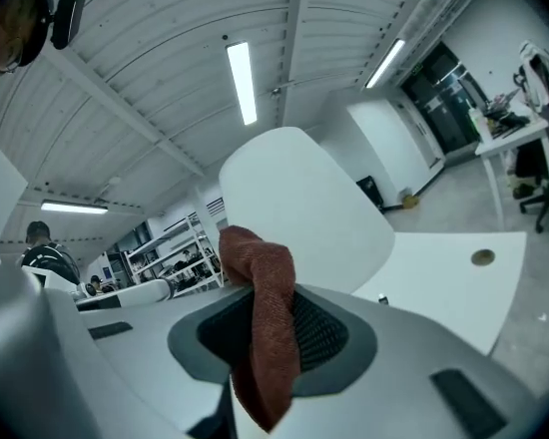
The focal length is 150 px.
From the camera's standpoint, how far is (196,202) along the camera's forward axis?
3241 millimetres

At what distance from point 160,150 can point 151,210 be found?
1.887m

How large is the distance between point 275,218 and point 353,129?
11.327 ft

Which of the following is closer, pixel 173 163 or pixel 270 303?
pixel 270 303

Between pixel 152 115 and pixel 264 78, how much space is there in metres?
1.605

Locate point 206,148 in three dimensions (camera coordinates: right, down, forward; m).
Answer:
(-1.342, -1.387, 2.612)

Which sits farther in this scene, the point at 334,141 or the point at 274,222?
the point at 334,141

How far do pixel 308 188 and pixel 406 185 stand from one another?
11.466 feet

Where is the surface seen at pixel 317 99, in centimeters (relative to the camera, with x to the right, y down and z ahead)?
(92.8, -252.1, 257.0)

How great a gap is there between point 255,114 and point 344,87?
2365 millimetres

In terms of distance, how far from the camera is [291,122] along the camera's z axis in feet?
9.993

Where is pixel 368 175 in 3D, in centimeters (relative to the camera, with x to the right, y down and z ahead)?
(204.9, -94.1, 288.0)

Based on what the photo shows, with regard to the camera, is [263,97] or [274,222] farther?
[263,97]

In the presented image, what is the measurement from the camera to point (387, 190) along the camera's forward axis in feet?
8.520

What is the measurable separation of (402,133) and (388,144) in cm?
62.5

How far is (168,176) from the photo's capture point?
8.944ft

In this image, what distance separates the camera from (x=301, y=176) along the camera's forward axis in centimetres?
14.4

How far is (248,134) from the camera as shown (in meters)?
2.852

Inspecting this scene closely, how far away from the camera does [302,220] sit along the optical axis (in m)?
0.137

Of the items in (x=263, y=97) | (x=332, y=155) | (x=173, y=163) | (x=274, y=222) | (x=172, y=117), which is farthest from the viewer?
(x=332, y=155)

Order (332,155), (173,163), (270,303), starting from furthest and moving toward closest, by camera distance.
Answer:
(332,155) → (173,163) → (270,303)

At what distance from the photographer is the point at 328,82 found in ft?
7.022

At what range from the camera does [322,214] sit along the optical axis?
13.8 centimetres
